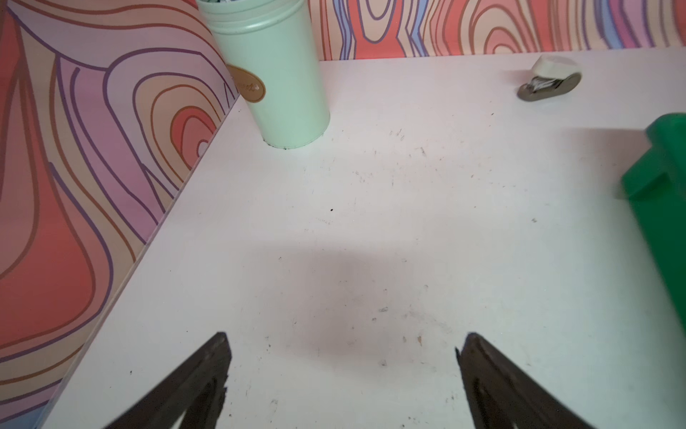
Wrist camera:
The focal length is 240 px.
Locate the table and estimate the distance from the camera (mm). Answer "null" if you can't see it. (372, 185), 284 millimeters
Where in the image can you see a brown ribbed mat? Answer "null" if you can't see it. null
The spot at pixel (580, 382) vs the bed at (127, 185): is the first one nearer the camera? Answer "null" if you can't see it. null
